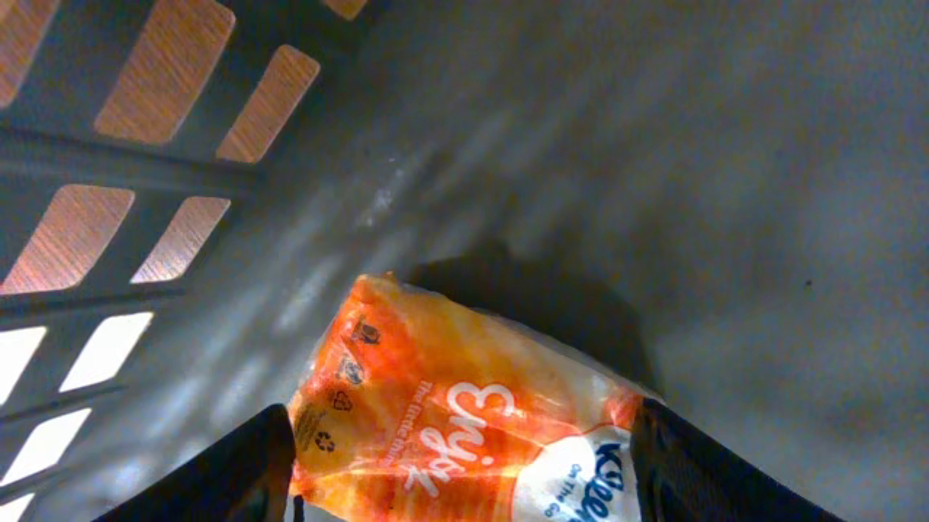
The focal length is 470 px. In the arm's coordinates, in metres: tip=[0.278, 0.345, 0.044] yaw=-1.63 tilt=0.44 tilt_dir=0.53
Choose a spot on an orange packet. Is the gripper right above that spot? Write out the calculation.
Orange packet: at (462, 422)
Going straight down, the gripper lands at: (462, 428)
Gap right in the picture ≈ 0.001 m
Gap up in the picture ≈ 0.003 m
Picture right, in the arm's axes = (cos(yaw), sin(yaw)) = (cos(-1.63), sin(-1.63)) = (-0.059, -0.998)
Picture up, in the arm's axes = (-sin(yaw), cos(yaw)) = (0.998, -0.059)
Move = gap right · picture right + gap up · picture up = 0.001 · (-0.059, -0.998) + 0.003 · (0.998, -0.059) = (0.003, -0.001) m
Target = tip + move = (0.278, 0.345) + (0.003, -0.001) = (0.281, 0.344) m
Distance to move = √(0.003² + (-0.001)²) = 0.003 m
Lined up (within 0.02 m)? 0.003 < 0.02, so yes
